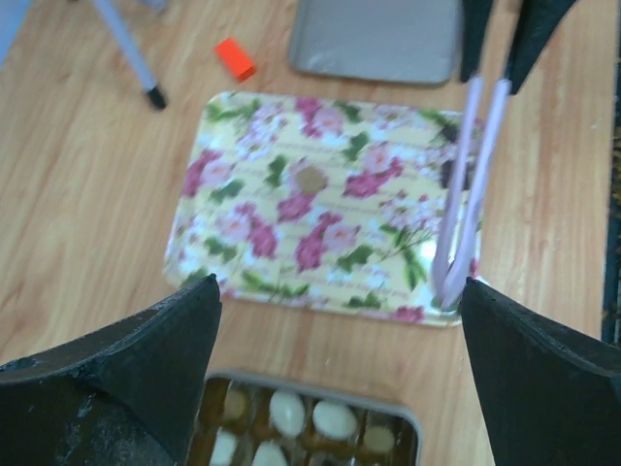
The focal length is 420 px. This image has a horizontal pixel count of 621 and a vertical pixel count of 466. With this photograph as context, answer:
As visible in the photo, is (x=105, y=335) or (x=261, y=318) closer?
(x=105, y=335)

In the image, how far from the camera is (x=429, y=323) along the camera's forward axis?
14.80 inches

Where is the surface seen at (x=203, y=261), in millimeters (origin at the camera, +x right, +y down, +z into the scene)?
(-106, 29, 427)

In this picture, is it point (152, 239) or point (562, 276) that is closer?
point (562, 276)

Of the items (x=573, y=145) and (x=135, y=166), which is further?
(x=135, y=166)

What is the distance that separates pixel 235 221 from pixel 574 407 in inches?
15.03

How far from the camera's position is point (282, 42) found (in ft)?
1.603

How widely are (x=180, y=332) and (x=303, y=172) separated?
333mm

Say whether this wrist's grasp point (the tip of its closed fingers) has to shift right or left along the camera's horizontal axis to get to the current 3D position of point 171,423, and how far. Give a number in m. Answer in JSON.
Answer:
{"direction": "left", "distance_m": 0.046}

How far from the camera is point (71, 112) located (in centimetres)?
50.5

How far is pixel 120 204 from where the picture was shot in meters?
0.462

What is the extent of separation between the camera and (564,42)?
17.16 inches

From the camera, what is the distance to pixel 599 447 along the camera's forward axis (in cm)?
6.7

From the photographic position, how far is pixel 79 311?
1.432 feet

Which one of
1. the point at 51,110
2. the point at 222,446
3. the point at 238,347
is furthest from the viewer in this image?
the point at 51,110

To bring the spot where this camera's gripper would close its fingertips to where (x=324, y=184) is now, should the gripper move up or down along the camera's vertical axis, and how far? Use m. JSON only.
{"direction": "up", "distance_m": 0.067}

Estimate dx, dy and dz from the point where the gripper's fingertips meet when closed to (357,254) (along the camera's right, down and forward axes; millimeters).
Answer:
(35, 2, 255)

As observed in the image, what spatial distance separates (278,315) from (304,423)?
100mm

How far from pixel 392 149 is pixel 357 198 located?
64 millimetres

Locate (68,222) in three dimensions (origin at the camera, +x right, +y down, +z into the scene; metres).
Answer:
(-0.256, -0.011, 0.466)

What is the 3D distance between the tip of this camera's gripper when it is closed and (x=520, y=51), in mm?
119

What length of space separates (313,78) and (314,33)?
0.057m

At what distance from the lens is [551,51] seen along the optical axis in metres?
0.435

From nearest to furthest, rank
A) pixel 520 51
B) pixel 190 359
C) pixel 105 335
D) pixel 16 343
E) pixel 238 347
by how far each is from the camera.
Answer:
pixel 105 335 → pixel 190 359 → pixel 520 51 → pixel 238 347 → pixel 16 343

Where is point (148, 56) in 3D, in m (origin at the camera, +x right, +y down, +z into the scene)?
(-0.189, -0.208, 0.510)

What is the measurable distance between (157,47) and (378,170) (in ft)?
1.012

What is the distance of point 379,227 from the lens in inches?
16.03
